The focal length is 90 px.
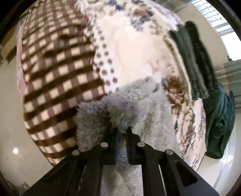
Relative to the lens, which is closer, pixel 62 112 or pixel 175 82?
pixel 62 112

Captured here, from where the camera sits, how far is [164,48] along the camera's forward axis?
28.9cm

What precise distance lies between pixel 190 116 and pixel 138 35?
39.7 centimetres

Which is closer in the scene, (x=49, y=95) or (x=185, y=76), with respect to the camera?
(x=49, y=95)

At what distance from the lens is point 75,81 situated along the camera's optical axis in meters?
0.137

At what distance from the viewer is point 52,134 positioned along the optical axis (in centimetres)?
11.4

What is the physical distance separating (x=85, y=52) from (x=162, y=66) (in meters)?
0.233

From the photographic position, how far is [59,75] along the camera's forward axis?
0.125 meters

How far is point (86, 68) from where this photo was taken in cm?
14.7

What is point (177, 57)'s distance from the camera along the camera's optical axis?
0.294 meters

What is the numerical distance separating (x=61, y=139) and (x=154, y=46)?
0.352 m

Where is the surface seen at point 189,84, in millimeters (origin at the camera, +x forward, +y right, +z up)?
(306, 285, 71)

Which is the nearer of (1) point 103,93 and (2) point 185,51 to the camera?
(1) point 103,93

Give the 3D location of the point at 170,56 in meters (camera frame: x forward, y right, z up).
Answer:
(0.300, 0.197, 0.180)

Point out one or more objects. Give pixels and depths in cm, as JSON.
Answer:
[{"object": "patterned blanket", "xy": [60, 72], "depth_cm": 12.5}]

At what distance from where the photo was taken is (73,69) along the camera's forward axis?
136mm

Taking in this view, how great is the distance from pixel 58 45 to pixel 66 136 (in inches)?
6.34

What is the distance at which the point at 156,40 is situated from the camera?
0.272m
